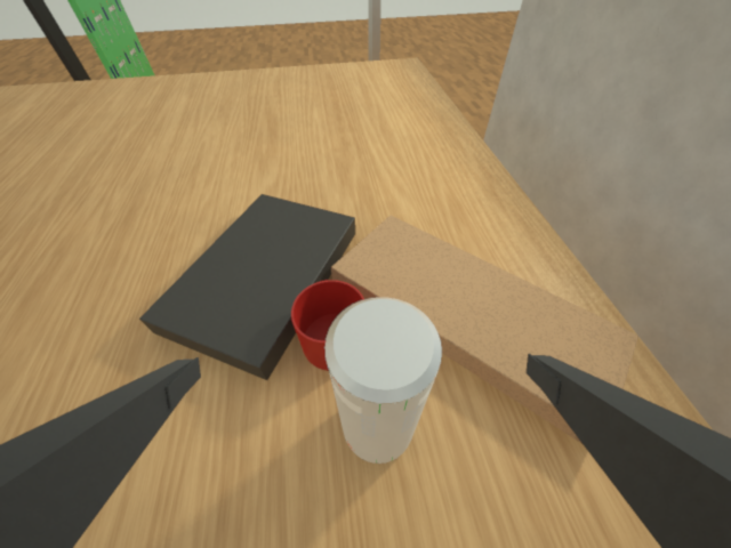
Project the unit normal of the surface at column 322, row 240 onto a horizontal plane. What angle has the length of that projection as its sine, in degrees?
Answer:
0 degrees
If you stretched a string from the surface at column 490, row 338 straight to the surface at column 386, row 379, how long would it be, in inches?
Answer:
6 in
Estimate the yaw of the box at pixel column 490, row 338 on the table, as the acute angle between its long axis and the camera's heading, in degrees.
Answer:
51 degrees
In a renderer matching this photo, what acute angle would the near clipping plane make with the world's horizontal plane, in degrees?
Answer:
40 degrees
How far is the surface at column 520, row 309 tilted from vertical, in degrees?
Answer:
90 degrees
